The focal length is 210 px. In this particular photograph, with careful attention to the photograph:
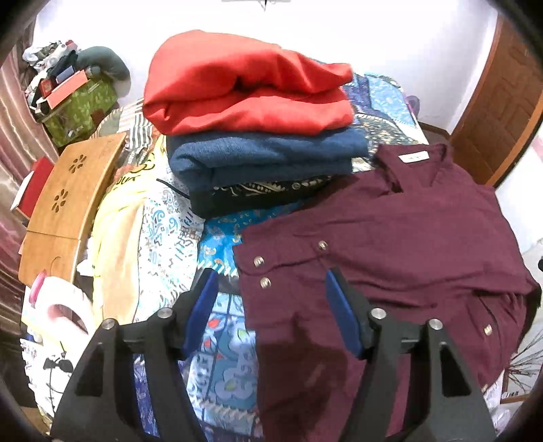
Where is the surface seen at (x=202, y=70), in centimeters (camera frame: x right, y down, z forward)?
(-6.0, -12.8, 13.8)

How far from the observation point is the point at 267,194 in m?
0.306

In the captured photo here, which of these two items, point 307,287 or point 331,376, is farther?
point 307,287

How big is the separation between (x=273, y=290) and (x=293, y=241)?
0.225ft

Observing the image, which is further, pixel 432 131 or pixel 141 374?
pixel 432 131

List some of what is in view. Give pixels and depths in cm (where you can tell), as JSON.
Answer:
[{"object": "maroon shirt", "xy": [408, 238], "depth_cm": 24.2}, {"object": "wooden lap table", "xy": [68, 207]}, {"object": "buttoned cuff", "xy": [267, 268], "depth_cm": 25.4}]

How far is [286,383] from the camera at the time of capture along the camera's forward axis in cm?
16.2

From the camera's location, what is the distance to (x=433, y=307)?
172 mm

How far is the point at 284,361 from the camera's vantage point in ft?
0.595

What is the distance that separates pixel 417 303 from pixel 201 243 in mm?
298

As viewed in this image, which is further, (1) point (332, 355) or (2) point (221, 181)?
(2) point (221, 181)

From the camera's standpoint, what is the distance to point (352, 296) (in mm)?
82

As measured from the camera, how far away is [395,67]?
1.052 m

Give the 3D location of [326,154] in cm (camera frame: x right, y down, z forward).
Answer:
(6.3, -7.6, 23.0)

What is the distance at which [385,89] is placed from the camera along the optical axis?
0.575 meters

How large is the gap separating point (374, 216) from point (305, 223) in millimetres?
100

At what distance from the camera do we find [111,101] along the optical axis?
0.919 meters

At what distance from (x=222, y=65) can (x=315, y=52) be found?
4.396 ft
